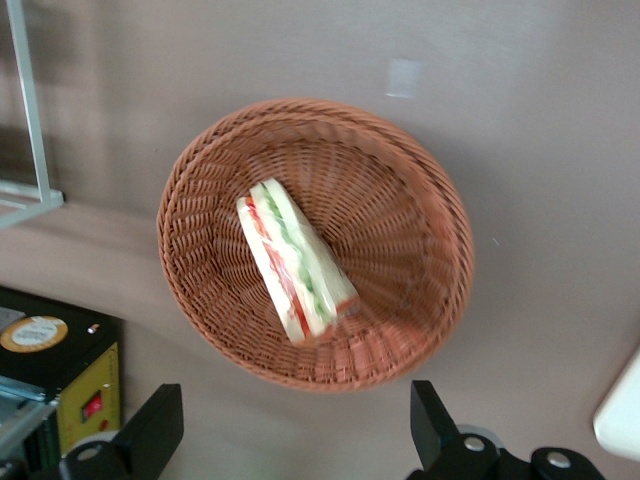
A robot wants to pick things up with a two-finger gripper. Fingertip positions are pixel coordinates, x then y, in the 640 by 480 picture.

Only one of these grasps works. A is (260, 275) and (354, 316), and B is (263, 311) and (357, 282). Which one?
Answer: B

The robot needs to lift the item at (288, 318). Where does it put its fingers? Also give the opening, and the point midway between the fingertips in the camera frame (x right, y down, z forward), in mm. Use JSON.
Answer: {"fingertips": [[270, 319], [348, 271]], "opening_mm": 84, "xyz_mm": [-13, 42, 322]}

